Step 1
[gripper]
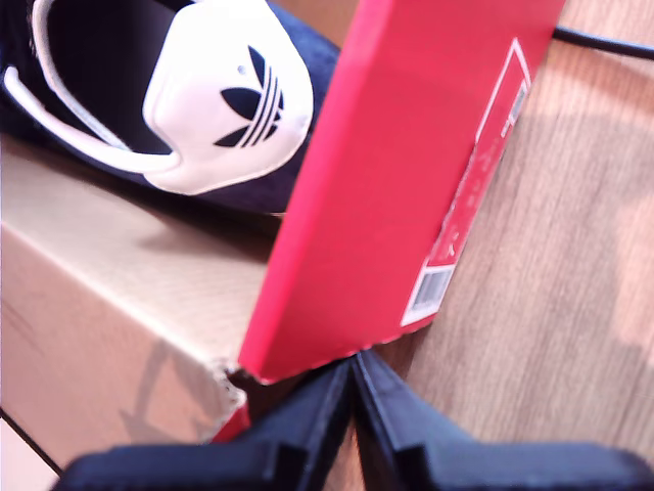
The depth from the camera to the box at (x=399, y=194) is 10.3 centimeters.
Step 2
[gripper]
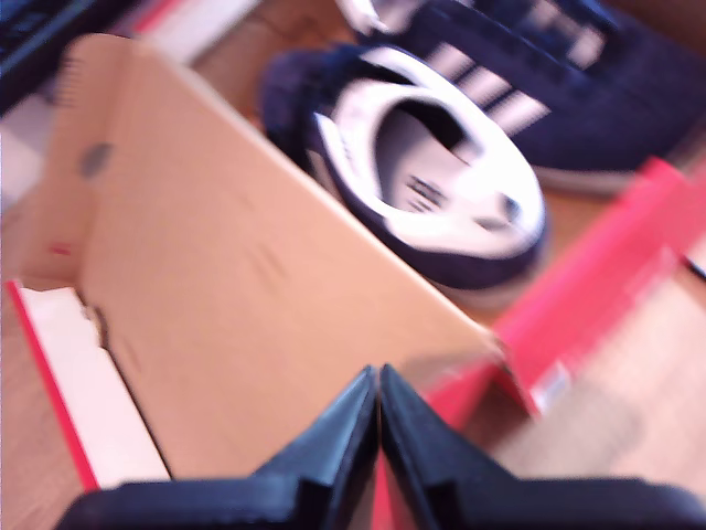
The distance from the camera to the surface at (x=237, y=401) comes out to 25.3 centimeters.
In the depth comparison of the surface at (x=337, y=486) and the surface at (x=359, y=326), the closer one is the surface at (x=337, y=486).
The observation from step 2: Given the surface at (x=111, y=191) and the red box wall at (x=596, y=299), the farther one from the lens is the surface at (x=111, y=191).
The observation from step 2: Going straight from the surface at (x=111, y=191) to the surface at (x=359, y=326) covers 27.7 centimeters.
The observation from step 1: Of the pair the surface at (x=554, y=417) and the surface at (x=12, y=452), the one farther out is the surface at (x=12, y=452).
